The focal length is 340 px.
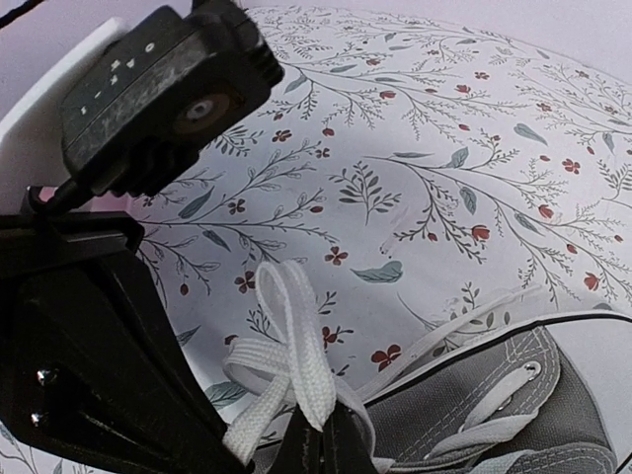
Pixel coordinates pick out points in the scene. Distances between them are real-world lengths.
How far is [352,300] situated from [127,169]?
133 mm

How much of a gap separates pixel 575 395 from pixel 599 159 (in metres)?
0.217

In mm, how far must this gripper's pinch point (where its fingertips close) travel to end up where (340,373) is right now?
62

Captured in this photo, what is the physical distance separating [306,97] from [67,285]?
281mm

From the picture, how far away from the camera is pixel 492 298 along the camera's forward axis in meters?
0.160

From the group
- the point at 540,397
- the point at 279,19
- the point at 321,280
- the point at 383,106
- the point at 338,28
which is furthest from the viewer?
the point at 279,19

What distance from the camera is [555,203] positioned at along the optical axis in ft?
0.612

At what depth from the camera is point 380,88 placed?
294 millimetres

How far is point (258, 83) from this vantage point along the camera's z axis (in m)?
0.074

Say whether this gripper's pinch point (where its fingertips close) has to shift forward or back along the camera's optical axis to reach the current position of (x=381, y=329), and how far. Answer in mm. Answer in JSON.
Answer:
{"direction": "forward", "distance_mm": 70}

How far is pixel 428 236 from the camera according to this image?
19.0 cm

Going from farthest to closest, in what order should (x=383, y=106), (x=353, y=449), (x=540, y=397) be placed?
(x=383, y=106) > (x=540, y=397) > (x=353, y=449)

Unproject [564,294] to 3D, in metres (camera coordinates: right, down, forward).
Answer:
(0.138, 0.033, 0.151)

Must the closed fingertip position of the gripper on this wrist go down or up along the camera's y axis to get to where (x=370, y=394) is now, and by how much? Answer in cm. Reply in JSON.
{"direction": "down", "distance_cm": 2.2}

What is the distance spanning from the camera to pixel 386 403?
124mm

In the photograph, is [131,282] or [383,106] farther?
[383,106]

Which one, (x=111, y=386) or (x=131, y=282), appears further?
(x=131, y=282)

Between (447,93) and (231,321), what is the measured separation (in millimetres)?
263

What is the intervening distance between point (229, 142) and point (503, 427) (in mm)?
279

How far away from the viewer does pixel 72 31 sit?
15.49 inches

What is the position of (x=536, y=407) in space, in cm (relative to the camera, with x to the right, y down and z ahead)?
(7.3, 5.8, 8.6)

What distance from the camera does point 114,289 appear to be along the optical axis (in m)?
0.085

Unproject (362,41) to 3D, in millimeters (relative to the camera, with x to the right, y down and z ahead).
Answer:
(57, -240, 370)

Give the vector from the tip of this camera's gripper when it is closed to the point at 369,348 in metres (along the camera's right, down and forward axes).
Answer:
(0.024, 0.003, 0.065)

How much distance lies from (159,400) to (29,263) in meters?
0.047

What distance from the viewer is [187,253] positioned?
0.214m

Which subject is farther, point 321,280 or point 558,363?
point 321,280
